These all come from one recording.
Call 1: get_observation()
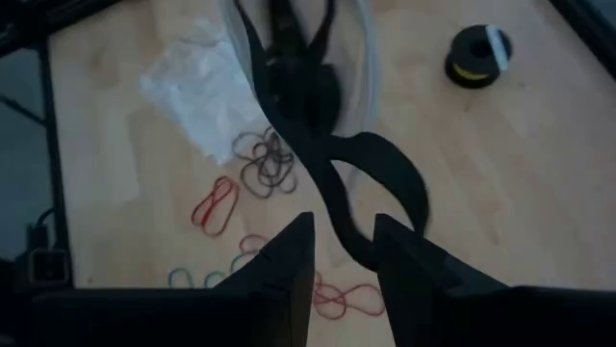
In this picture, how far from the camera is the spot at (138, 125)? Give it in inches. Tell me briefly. Maybe 18.1 inches.
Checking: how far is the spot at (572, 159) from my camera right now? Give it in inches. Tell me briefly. Roughly 13.6 inches from the viewpoint.
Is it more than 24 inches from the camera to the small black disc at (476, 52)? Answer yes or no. No
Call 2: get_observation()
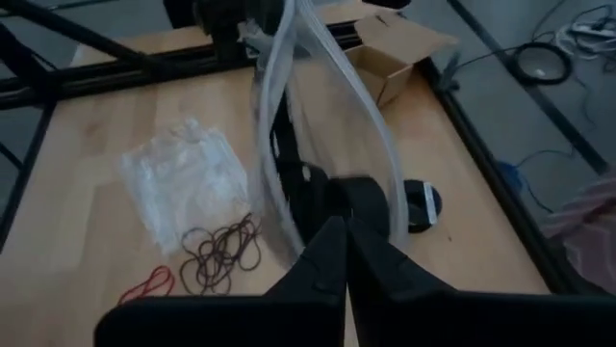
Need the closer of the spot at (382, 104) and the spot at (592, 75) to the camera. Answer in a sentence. The spot at (382, 104) is nearer.
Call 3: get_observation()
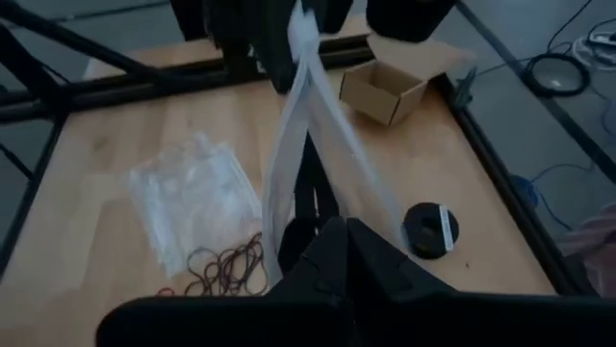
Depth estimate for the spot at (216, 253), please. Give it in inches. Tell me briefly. About 17.0 inches from the camera.
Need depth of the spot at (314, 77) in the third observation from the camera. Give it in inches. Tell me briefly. About 4.6 inches from the camera.
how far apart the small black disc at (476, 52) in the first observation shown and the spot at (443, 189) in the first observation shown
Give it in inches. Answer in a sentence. I get 6.6 inches.
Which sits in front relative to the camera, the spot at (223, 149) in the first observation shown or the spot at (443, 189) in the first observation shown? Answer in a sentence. The spot at (443, 189) in the first observation shown is nearer.
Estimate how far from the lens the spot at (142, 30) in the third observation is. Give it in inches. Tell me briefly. About 82.7 inches from the camera.
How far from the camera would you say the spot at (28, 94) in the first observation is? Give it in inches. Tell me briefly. Approximately 20.4 inches.
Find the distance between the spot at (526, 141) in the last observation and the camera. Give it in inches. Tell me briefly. Roughly 54.7 inches.
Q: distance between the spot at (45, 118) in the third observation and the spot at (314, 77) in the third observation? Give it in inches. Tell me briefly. Around 28.5 inches, point to point.
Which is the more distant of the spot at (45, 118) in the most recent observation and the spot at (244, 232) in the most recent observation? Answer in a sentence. That's the spot at (45, 118) in the most recent observation.
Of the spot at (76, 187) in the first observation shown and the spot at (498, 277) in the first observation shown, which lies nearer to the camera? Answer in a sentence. The nearer one is the spot at (498, 277) in the first observation shown.
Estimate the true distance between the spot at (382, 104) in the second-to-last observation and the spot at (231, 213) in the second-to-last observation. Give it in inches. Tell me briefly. Looks like 12.0 inches.
